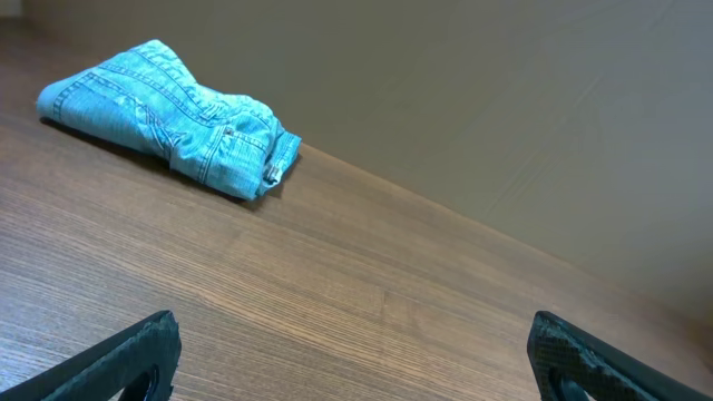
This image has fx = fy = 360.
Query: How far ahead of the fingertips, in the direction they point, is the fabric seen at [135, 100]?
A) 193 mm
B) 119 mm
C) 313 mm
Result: C) 313 mm
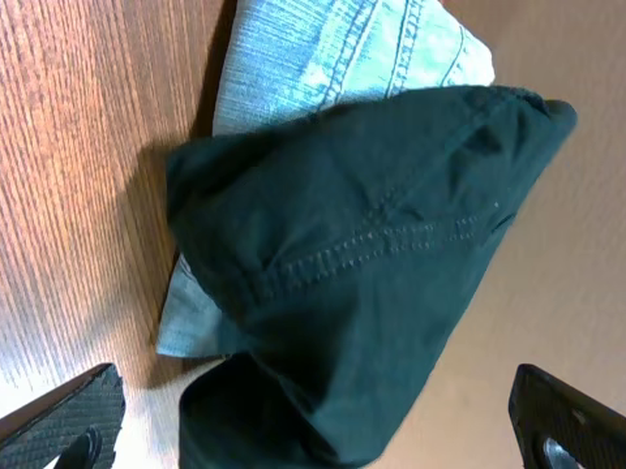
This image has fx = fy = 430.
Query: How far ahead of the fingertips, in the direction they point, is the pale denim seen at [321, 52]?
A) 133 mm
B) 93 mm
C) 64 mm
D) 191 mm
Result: A) 133 mm
